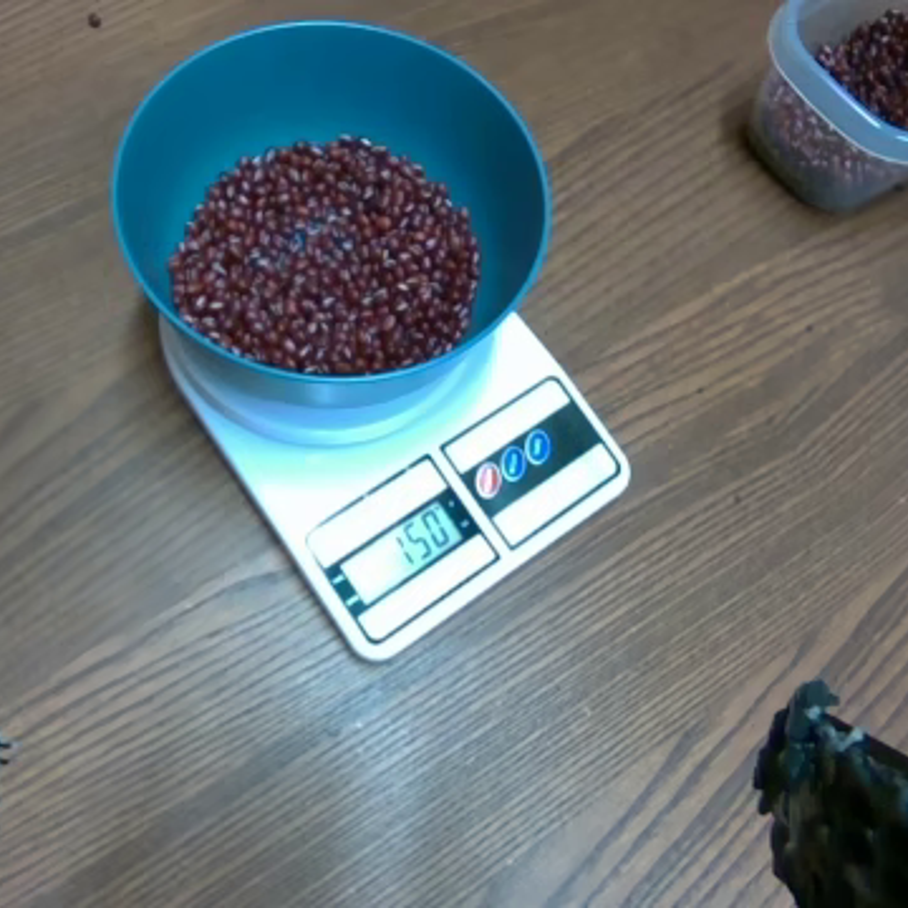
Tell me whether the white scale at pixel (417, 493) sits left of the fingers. nope
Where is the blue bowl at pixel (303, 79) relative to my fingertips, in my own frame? 3.7 cm to the left, then 6.3 cm up, then 32.0 cm forward
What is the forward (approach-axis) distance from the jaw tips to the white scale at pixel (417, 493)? roughly 24.2 cm
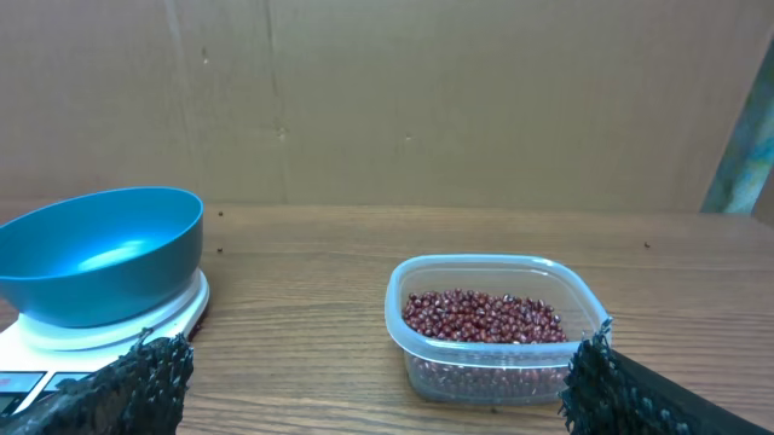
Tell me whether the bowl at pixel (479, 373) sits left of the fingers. nope
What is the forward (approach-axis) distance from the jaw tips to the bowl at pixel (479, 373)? roughly 12.2 cm
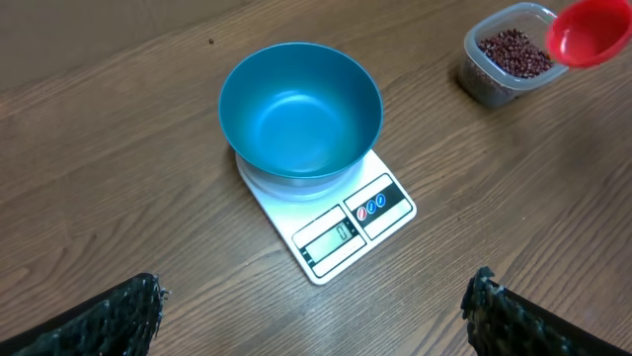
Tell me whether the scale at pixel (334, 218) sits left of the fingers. nope
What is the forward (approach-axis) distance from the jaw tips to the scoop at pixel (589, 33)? roughly 27.2 cm
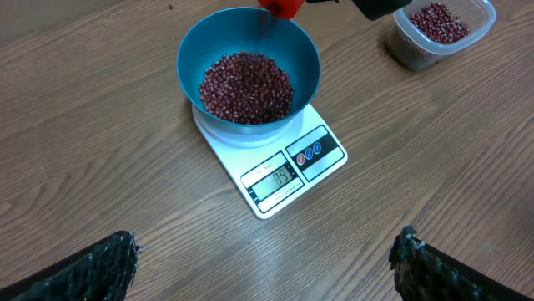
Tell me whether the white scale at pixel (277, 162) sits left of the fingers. nope
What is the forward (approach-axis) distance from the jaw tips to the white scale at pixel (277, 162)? roughly 24.3 cm
